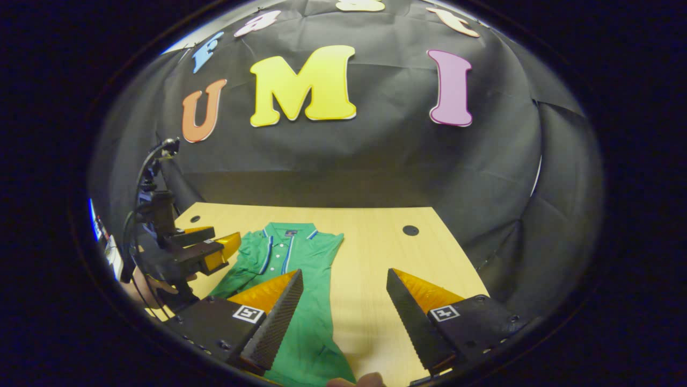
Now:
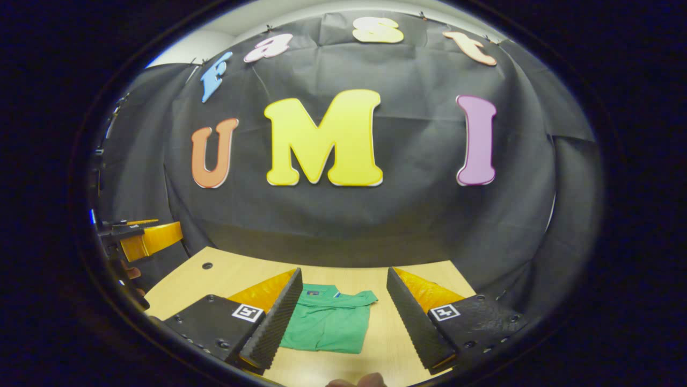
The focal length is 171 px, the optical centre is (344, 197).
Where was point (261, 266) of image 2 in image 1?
[244, 212]
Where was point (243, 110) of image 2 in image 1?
[231, 72]
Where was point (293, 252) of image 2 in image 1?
[274, 192]
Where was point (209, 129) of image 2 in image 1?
[199, 92]
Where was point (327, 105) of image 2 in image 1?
[306, 57]
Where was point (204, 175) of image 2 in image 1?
[193, 131]
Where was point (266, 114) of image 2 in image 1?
[252, 70]
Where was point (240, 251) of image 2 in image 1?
[226, 200]
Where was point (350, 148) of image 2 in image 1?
[325, 89]
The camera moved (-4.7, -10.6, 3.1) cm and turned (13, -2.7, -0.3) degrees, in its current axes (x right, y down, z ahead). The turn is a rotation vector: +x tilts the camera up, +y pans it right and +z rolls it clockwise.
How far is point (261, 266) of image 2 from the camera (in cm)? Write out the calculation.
Match in image 1: (244, 212)
Lens distortion: too large to triangulate
Estimated depth ≈ 55.5 cm
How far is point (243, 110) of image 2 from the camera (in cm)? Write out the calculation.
Match in image 1: (231, 72)
Lens distortion: too large to triangulate
Estimated depth ≈ 45.9 cm
